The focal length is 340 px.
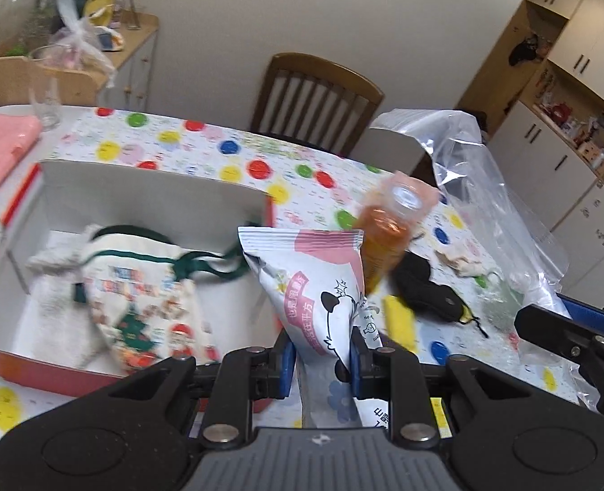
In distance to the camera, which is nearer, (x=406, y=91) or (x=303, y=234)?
(x=303, y=234)

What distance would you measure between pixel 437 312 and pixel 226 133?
478 mm

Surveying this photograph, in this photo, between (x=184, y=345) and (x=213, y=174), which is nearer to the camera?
(x=184, y=345)

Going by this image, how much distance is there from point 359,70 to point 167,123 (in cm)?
87.8

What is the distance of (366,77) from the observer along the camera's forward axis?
1.13 meters

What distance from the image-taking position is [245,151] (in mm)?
582

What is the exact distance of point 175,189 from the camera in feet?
1.11

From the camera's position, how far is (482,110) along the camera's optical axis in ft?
9.09

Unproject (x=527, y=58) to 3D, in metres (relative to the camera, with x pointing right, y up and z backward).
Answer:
(2.051, 1.761, -2.231)

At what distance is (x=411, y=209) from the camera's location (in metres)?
0.31

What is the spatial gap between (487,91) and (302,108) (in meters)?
2.46

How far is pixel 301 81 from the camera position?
1153 millimetres

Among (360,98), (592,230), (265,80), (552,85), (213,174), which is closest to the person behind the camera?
(213,174)

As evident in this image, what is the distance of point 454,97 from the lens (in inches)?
50.15

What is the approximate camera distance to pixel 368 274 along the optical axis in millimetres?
349

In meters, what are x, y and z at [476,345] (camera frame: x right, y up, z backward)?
(0.274, -0.158, -0.465)

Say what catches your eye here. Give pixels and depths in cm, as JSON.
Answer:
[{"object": "snack packet", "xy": [314, 296], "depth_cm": 12.5}]

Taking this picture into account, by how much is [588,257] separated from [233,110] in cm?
215.3
